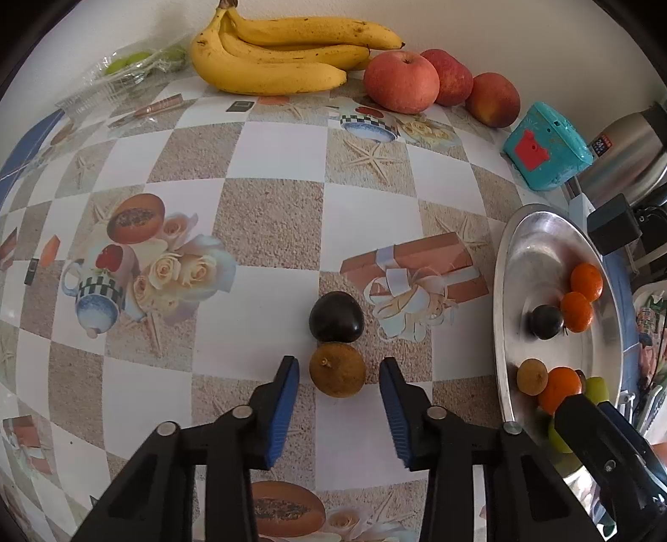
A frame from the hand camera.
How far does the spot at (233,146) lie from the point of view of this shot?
Approximately 6.6 inches.

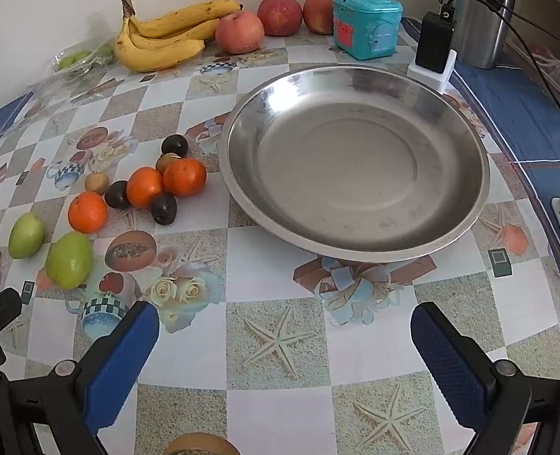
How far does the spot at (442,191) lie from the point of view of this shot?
Approximately 9.2 inches.

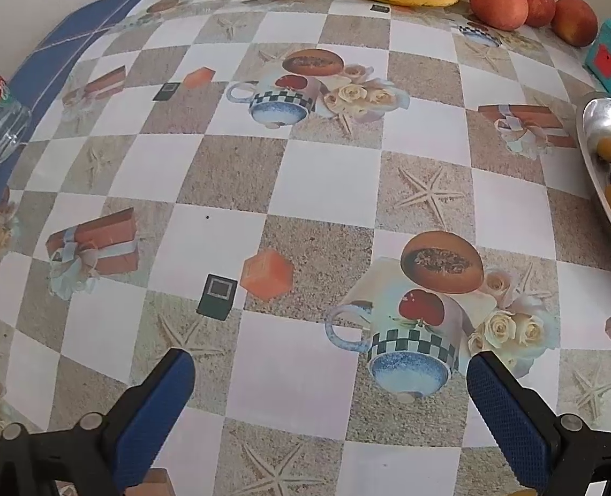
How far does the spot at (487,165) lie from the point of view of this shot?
Approximately 8.2 inches.

